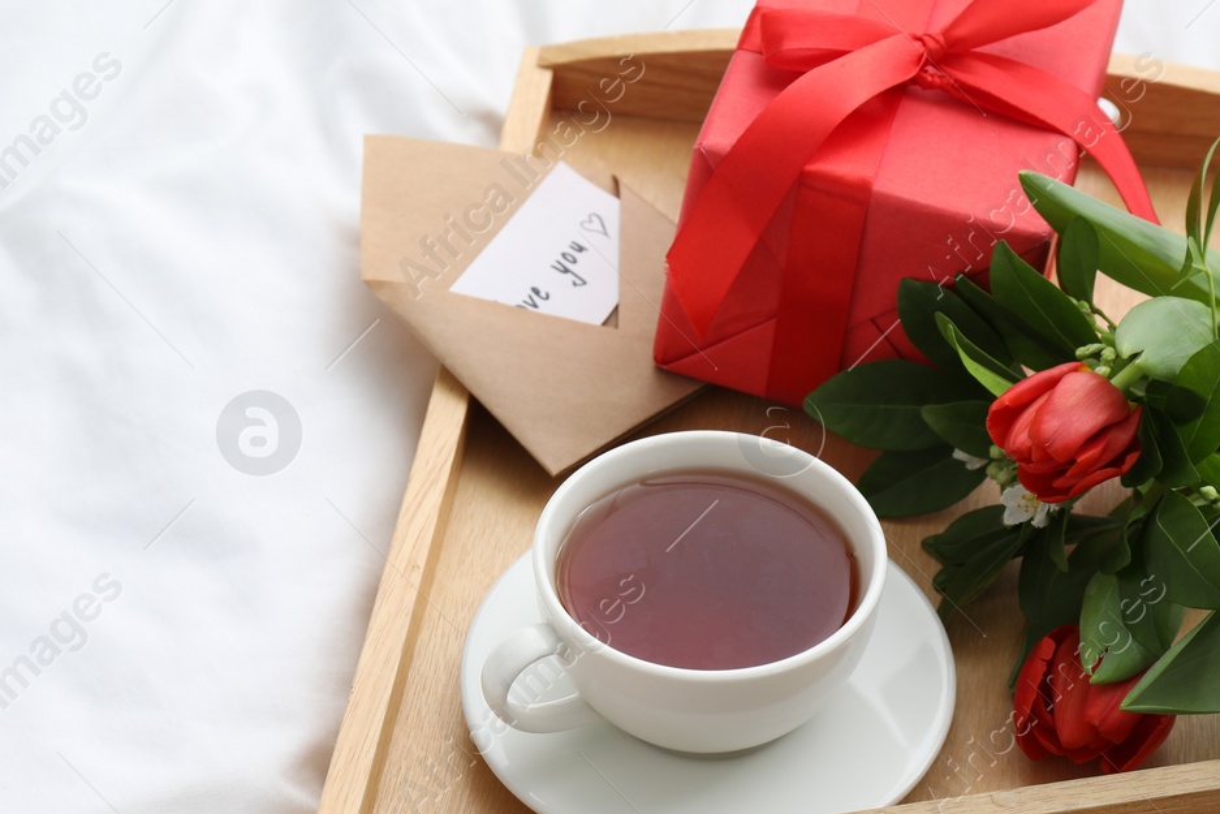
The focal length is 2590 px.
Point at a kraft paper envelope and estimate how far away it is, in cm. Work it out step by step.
Location: (509, 340)
Opposite edges: (363, 149), (642, 423)
Size in the image = sqrt((642 - 363)**2 + (423 - 149)**2) = 391 px
Actual size ~ 14.0 cm
Distance from the camera = focal length * actual size / size in the image = 2590 * 14.0 / 391 = 92.7 cm
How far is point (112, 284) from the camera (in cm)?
97.2
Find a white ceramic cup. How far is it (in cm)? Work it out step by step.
Location: (680, 688)
Opposite edges: (496, 713), (871, 517)
Size in the image = sqrt((871 - 496)**2 + (713 - 517)**2) = 423 px
Actual size ~ 12.6 cm
Distance from the camera = focal length * actual size / size in the image = 2590 * 12.6 / 423 = 77.1 cm
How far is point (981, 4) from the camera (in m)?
0.845
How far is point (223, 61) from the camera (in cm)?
105.2
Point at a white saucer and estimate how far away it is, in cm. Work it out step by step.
Location: (728, 784)
Opposite edges: (478, 750), (953, 718)
Size in the image = sqrt((953 - 478)**2 + (750 - 718)**2) = 476 px
Actual size ~ 14.7 cm
Distance from the camera = focal length * actual size / size in the image = 2590 * 14.7 / 476 = 80.0 cm
